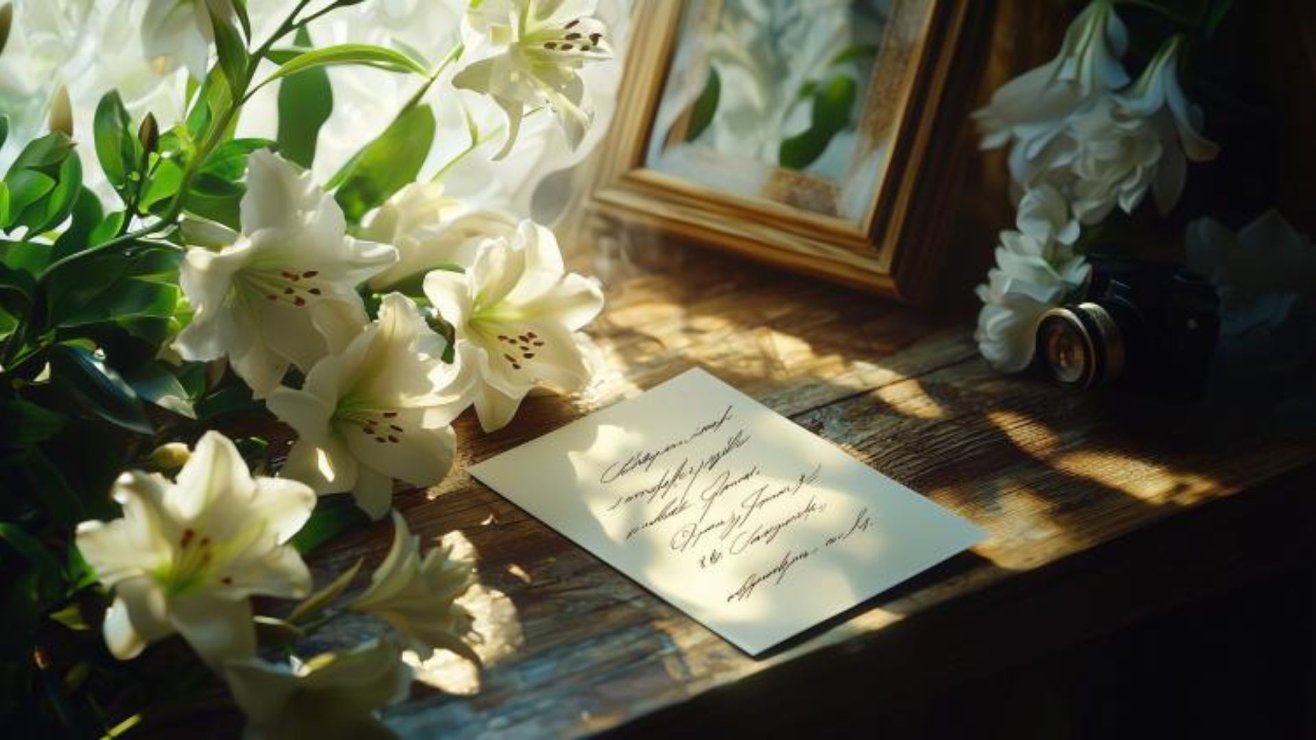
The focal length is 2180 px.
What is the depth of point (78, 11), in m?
0.914
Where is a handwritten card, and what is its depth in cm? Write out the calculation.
Pixel: (728, 508)
Edge pixels: (476, 465), (977, 540)
Size in pixels = sqrt((977 - 476)^2 + (540 - 465)^2) = 507 px
Real size: about 21.5 cm
Depth = focal length * real size / size in pixels = 2180 * 21.5 / 507 = 92.4 cm
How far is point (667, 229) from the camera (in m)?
1.130
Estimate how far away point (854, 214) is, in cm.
108.1
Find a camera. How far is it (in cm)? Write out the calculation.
Pixel: (1134, 331)
Edge pixels: (1037, 341), (1219, 320)
Size in pixels = sqrt((1219 - 1037)^2 + (341 - 320)^2) = 183 px
Real size: about 8.2 cm
Depth = focal length * real size / size in pixels = 2180 * 8.2 / 183 = 97.7 cm
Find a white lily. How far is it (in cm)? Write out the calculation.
Pixel: (275, 278)
Edge pixels: (233, 368), (317, 188)
Size in pixels = sqrt((317 - 233)^2 + (368 - 188)^2) = 199 px
Real size: about 7.6 cm
Depth = focal length * real size / size in pixels = 2180 * 7.6 / 199 = 83.3 cm
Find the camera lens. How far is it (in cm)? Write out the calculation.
Pixel: (1081, 345)
Edge pixels: (1045, 312), (1116, 377)
Size in pixels = sqrt((1116 - 1045)^2 + (377 - 312)^2) = 96 px
Real size: about 4.4 cm
Depth = focal length * real size / size in pixels = 2180 * 4.4 / 96 = 99.9 cm
